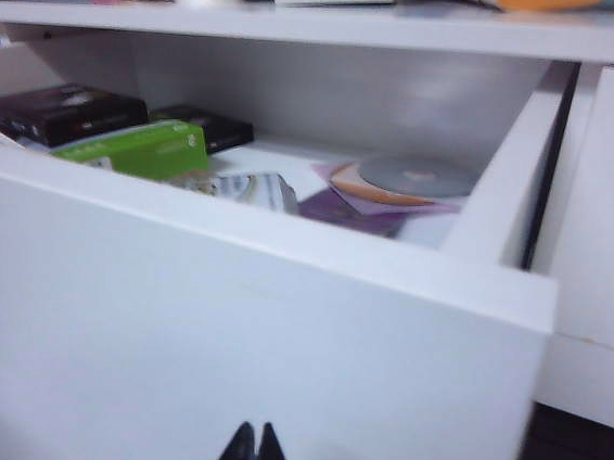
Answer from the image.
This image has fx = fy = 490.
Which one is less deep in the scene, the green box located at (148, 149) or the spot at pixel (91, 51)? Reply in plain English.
The green box located at (148, 149) is in front.
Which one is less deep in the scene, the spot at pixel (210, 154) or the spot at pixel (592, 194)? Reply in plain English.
The spot at pixel (592, 194) is in front.
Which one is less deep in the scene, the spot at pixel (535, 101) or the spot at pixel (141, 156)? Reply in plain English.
The spot at pixel (535, 101) is in front.
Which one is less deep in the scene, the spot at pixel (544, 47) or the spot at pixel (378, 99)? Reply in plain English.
The spot at pixel (544, 47) is in front.
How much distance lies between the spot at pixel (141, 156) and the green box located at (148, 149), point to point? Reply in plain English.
It comes to 1.0 cm.
